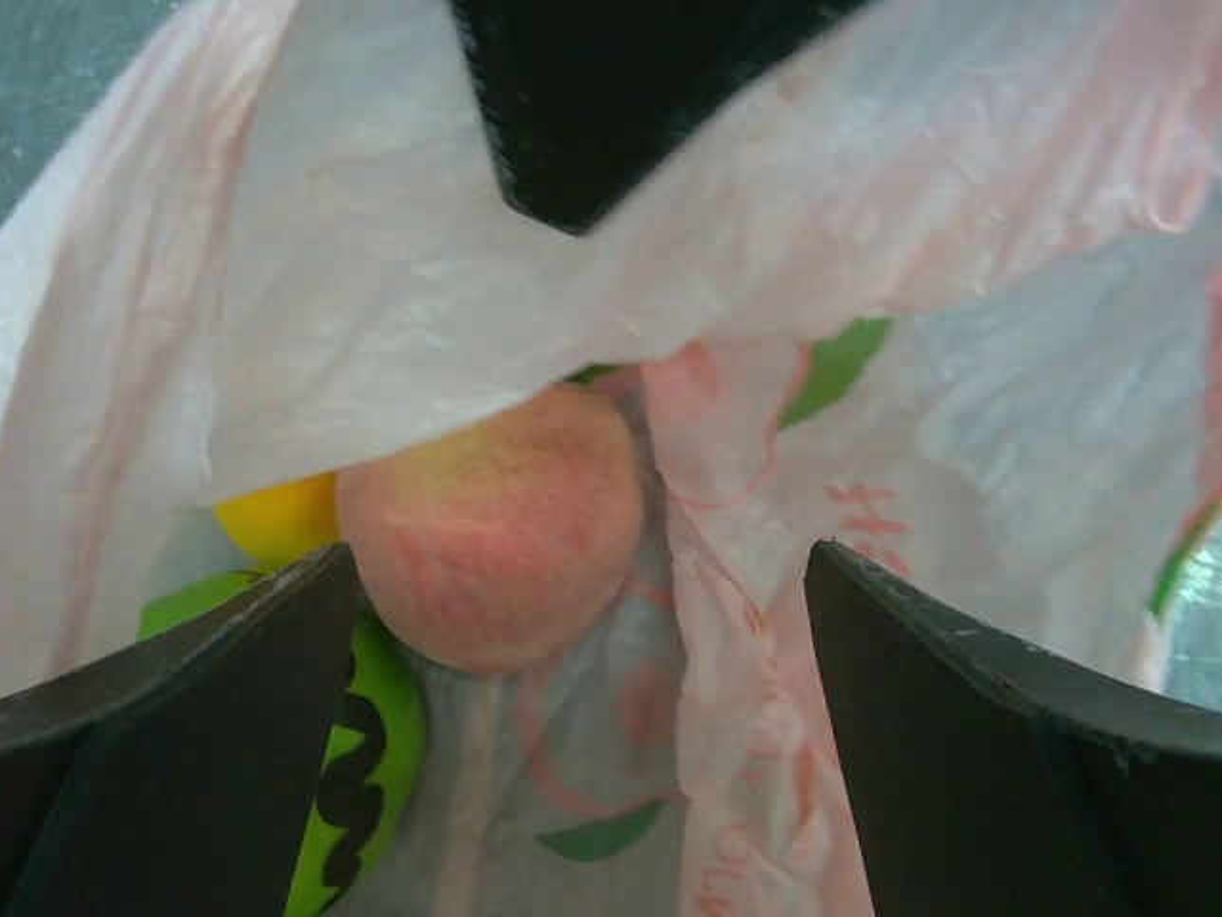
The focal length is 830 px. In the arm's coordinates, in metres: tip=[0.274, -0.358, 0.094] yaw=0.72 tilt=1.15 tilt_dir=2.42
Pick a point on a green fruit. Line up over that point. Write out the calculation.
Green fruit: at (379, 730)
Where the gripper would land: (657, 596)
Offset right in the picture ≈ -0.064 m
Offset up in the picture ≈ -0.033 m
Picture right, in the arm's axes = (cos(yaw), sin(yaw)) = (cos(0.72), sin(0.72)) = (0.752, 0.659)
Picture up, in the arm's axes = (-sin(yaw), cos(yaw)) = (-0.659, 0.752)
Move = offset right × picture right + offset up × picture up = -0.064 × (0.752, 0.659) + (-0.033) × (-0.659, 0.752) = (-0.026, -0.067) m
New position = tip + move = (0.274, -0.358) + (-0.026, -0.067) = (0.248, -0.425) m
Distance to move = √((-0.026)² + (-0.067)²) = 0.072 m
Lined up before moving (within 0.02 m)? 0.072 ≥ 0.02, so no
